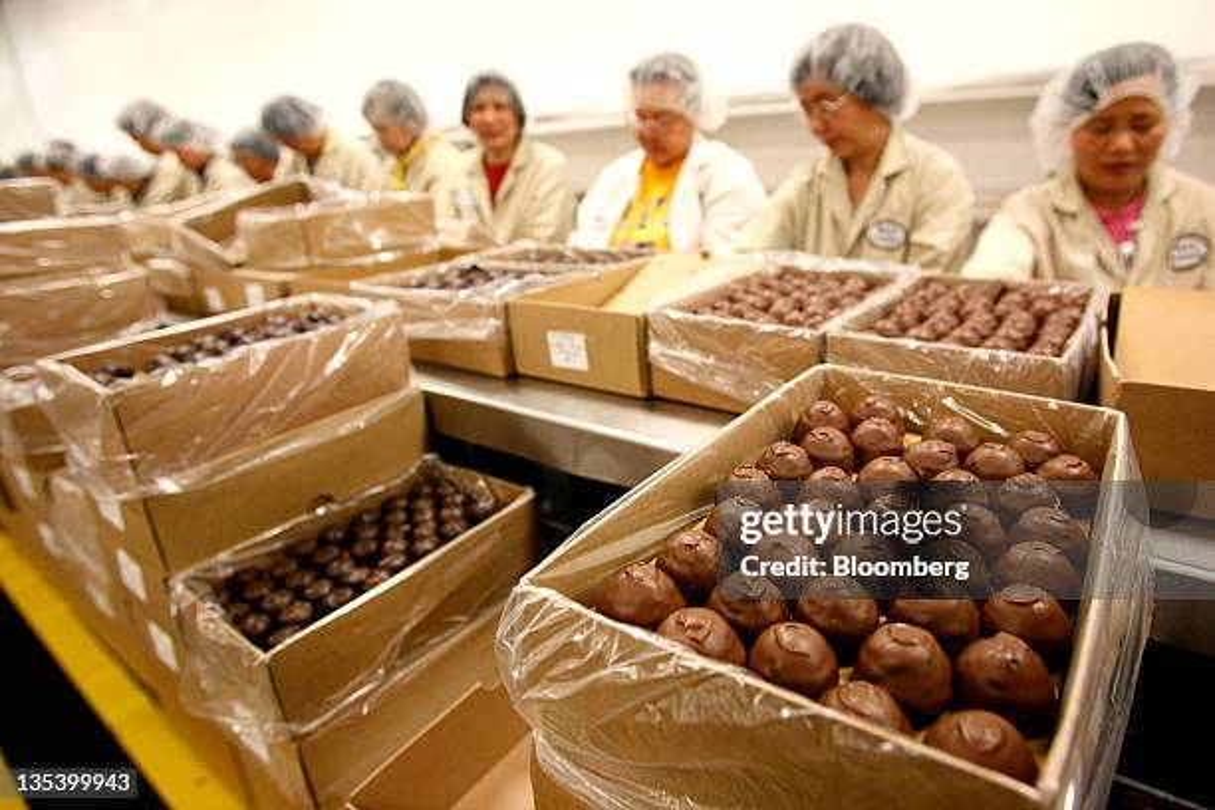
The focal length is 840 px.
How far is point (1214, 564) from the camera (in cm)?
69.8
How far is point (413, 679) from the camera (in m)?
0.970
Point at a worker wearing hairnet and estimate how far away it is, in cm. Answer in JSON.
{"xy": [1108, 183], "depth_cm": 139.7}
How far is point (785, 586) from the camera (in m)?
0.623
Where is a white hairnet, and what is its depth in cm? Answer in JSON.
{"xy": [1108, 90], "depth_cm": 131.3}
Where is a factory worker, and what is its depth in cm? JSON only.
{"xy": [866, 165], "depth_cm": 163.1}
